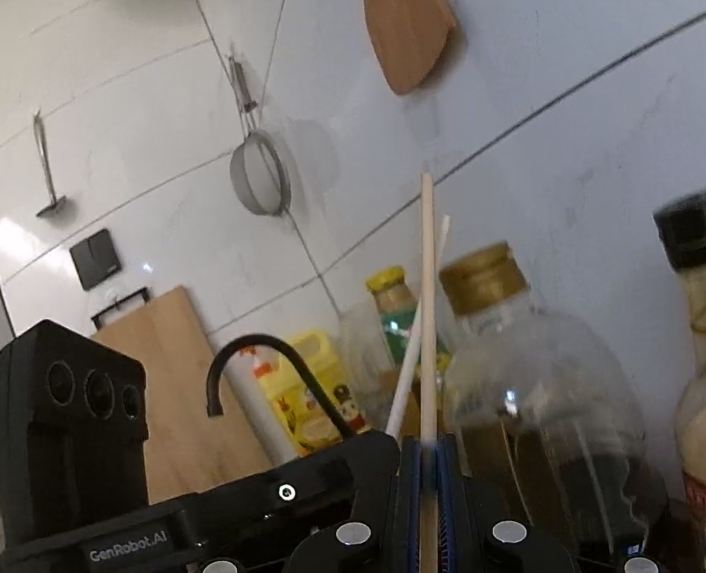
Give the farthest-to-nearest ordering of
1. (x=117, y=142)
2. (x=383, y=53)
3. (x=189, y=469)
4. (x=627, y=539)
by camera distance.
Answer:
(x=117, y=142), (x=189, y=469), (x=383, y=53), (x=627, y=539)

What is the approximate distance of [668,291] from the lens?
0.174 meters

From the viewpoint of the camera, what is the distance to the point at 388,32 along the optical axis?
278 mm

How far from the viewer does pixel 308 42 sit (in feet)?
1.367

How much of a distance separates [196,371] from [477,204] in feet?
1.915

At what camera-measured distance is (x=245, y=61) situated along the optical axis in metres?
0.655

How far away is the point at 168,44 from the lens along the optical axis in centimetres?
78.8

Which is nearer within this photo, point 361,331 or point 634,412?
point 634,412

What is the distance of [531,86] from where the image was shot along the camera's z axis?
203 millimetres

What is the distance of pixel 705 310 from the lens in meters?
0.109

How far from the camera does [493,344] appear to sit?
16.8 cm

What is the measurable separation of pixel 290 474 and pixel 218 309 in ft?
2.178

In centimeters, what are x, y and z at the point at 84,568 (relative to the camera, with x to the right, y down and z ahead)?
(-7.5, 6.9, 7.9)

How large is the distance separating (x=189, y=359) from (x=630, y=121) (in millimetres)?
713

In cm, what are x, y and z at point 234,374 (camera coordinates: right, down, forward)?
(-21.3, 14.9, 73.4)

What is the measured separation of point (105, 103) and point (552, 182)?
0.889m

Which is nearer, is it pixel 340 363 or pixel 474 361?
pixel 474 361

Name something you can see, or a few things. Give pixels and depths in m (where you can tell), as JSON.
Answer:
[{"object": "tan wooden chopstick", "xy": [428, 297]}, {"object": "strainer", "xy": [257, 177], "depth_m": 0.668}, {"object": "wooden spatula", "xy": [400, 24], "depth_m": 0.261}, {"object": "cutting board", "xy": [176, 380], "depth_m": 0.695}]
